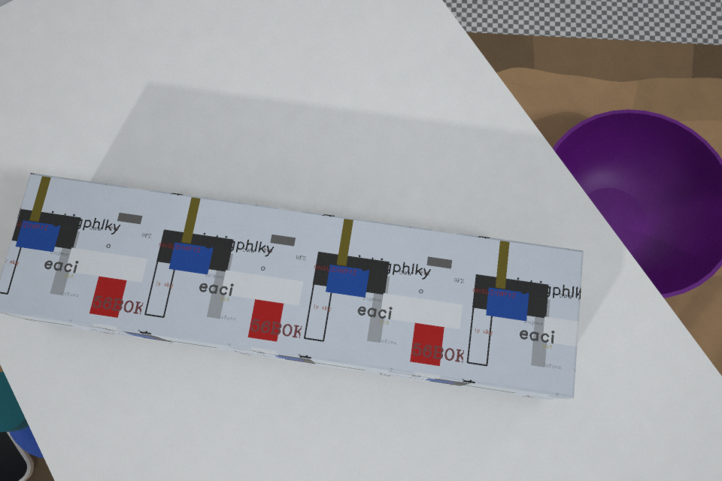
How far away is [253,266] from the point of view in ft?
0.693

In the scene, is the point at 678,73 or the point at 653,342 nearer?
the point at 653,342

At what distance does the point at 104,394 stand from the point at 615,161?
18.32 inches

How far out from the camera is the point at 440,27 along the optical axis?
0.899 feet

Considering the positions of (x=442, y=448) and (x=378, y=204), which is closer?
(x=442, y=448)

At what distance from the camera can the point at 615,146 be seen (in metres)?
0.550

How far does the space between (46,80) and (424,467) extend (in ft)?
0.709

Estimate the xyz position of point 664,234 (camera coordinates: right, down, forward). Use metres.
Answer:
(0.256, -0.005, 0.548)

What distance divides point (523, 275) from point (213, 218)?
10.4cm

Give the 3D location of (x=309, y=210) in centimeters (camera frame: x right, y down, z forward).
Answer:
(-2.0, -1.2, 25.4)

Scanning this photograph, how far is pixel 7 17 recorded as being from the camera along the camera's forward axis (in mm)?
277

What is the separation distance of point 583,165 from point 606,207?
1.62 inches

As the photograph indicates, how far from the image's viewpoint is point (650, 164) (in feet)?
1.808

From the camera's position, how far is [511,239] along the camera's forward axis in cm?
25.1

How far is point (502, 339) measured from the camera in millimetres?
205

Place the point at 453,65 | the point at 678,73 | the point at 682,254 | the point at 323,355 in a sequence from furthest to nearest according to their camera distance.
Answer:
1. the point at 678,73
2. the point at 682,254
3. the point at 453,65
4. the point at 323,355

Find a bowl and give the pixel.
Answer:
(652, 192)

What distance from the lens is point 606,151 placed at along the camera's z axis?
553 mm
